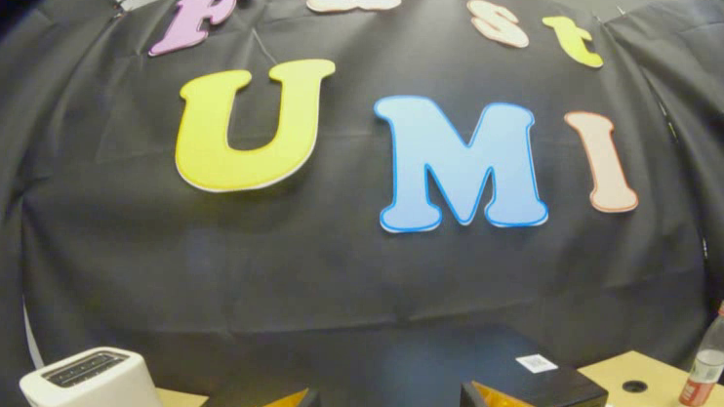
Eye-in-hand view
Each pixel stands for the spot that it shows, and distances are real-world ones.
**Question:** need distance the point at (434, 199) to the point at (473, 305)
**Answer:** 9.7 inches

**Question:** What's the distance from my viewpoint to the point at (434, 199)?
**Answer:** 23.1 inches

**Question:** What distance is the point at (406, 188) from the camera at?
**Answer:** 23.1 inches

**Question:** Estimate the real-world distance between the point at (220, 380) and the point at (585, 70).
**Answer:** 53.9 inches

